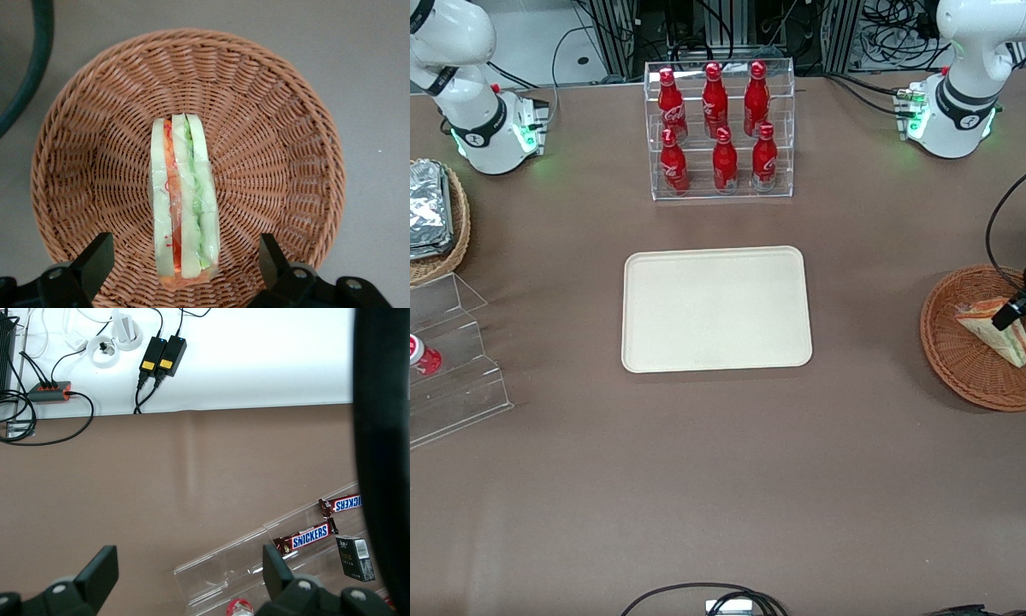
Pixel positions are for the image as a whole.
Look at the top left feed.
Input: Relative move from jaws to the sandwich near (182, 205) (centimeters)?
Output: Left: 0.6 centimetres; up: 1.2 centimetres; forward: 2.7 centimetres
